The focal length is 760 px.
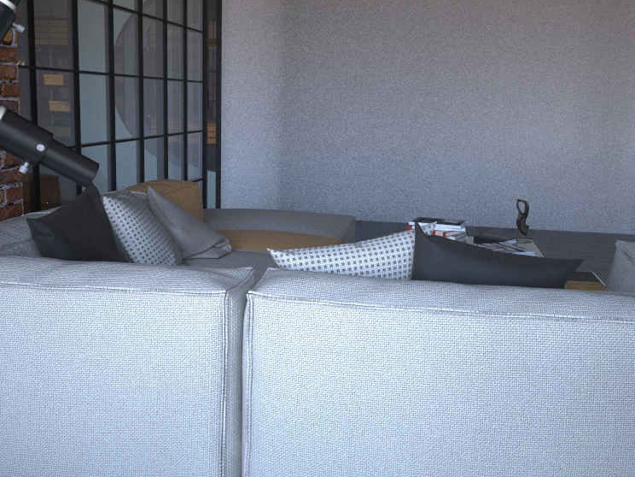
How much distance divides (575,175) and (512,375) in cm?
533

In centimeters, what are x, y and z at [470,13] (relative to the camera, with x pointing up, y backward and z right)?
(196, -651, 133)

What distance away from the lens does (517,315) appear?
1.71 metres

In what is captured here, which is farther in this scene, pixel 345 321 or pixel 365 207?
pixel 365 207

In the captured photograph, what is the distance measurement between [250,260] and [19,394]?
1.43 m

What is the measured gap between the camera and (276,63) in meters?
6.84

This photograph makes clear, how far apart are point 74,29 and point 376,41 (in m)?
3.43

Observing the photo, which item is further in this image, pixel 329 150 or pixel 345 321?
pixel 329 150

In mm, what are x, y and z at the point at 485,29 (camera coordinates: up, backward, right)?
(1817, -6513, 1461)

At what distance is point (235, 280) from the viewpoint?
1.92m

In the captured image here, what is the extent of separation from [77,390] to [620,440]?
127cm

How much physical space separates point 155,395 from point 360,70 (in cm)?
531

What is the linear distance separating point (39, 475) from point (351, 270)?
930mm

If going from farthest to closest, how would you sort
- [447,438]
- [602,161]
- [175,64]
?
1. [602,161]
2. [175,64]
3. [447,438]

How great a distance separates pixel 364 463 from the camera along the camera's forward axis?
1756mm

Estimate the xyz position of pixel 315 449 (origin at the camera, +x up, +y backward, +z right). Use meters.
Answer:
(-0.49, -1.78, 0.00)

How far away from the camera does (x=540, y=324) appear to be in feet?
5.56

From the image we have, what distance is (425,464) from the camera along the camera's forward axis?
5.68 ft

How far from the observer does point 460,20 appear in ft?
21.4

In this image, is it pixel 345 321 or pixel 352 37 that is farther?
pixel 352 37

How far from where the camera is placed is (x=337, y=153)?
272 inches

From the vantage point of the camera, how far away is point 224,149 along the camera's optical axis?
278 inches

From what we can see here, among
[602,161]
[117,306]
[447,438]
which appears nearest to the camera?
[447,438]
